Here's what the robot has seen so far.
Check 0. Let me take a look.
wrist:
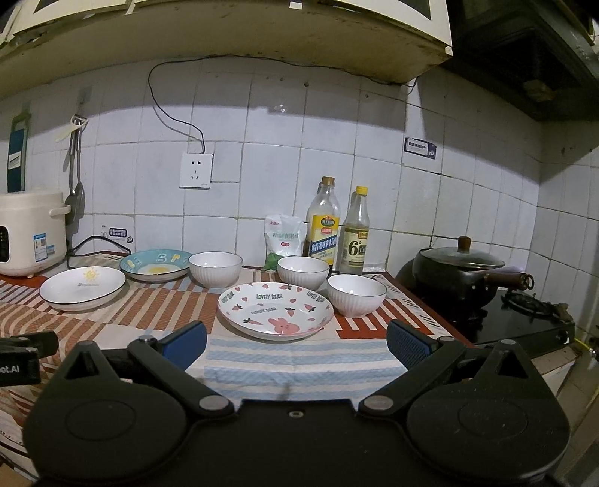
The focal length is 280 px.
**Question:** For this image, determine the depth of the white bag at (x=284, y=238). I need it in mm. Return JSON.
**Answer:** {"result_mm": 746}

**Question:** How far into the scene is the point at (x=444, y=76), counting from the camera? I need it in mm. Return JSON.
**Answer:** {"result_mm": 685}

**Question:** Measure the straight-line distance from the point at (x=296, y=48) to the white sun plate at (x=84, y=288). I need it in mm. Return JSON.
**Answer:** {"result_mm": 753}

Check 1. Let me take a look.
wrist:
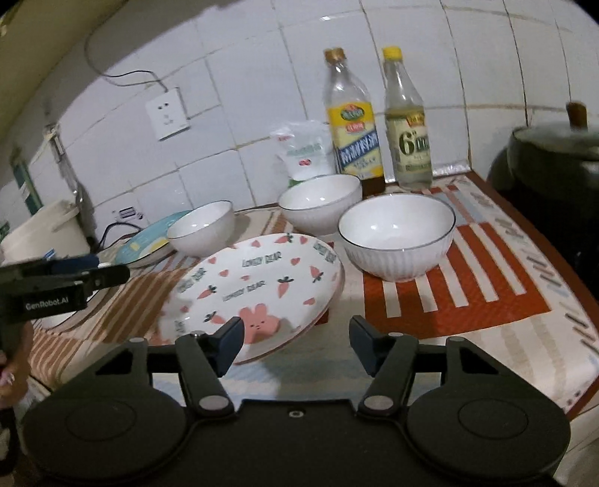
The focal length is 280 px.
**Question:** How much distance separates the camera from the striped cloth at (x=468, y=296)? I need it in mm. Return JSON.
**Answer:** {"result_mm": 225}

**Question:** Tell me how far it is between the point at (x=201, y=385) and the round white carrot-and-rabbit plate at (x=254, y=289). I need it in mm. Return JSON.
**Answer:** {"result_mm": 258}

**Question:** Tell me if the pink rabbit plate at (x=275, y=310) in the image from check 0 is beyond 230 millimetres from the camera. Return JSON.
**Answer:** {"result": true}

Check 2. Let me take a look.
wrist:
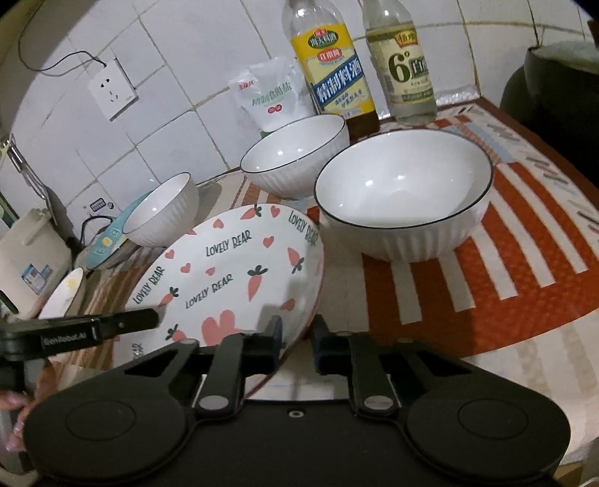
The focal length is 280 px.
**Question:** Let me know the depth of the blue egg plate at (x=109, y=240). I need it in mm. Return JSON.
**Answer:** {"result_mm": 476}

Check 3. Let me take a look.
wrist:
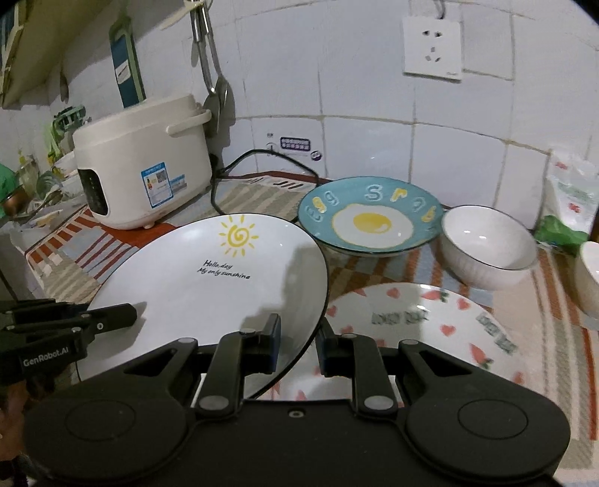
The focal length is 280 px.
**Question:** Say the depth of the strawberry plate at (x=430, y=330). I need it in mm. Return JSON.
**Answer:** {"result_mm": 227}

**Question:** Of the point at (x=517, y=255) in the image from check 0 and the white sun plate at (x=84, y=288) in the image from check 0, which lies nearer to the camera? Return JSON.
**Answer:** {"result": "white sun plate at (x=84, y=288) in the image from check 0"}

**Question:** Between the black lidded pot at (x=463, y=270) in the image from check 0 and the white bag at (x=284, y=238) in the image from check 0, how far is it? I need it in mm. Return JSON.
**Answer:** {"result_mm": 466}

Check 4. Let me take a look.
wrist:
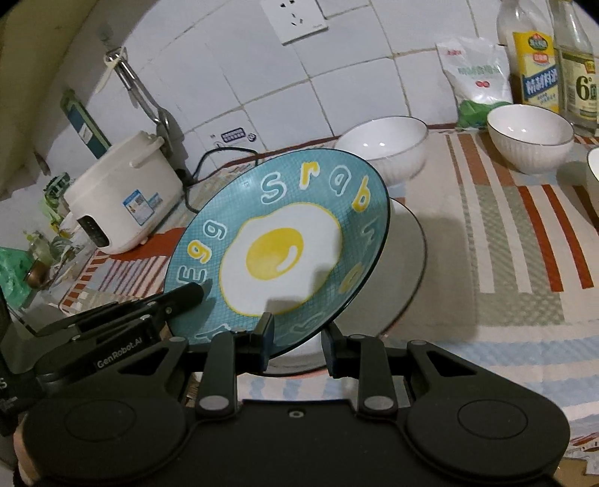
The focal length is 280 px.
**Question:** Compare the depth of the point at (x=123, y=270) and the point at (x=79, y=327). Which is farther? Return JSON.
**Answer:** {"result": "point at (x=123, y=270)"}

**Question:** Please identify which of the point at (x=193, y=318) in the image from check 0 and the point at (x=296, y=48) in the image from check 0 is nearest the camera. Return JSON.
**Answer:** {"result": "point at (x=193, y=318) in the image from check 0"}

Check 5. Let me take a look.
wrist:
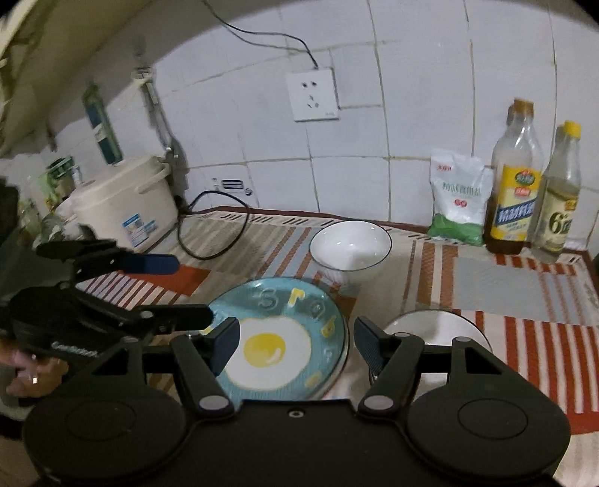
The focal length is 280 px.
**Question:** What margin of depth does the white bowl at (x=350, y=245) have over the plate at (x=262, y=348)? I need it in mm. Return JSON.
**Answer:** {"result_mm": 113}

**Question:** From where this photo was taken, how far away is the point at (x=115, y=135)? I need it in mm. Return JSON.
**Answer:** {"result_mm": 685}

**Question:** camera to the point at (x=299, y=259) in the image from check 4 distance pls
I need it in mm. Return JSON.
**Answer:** {"result_mm": 195}

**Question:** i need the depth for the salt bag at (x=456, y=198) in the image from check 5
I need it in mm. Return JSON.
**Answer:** {"result_mm": 409}

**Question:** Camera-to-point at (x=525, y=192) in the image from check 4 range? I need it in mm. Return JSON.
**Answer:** {"result_mm": 223}

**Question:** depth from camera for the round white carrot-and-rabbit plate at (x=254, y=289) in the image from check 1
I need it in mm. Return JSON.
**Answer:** {"result_mm": 321}

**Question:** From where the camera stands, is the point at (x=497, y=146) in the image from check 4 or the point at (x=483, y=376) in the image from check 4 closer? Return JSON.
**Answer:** {"result": "point at (x=483, y=376) in the image from check 4"}

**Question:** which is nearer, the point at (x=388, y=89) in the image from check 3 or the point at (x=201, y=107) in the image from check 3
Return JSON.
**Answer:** {"result": "point at (x=388, y=89) in the image from check 3"}

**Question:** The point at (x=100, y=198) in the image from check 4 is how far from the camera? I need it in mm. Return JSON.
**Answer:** {"result_mm": 449}

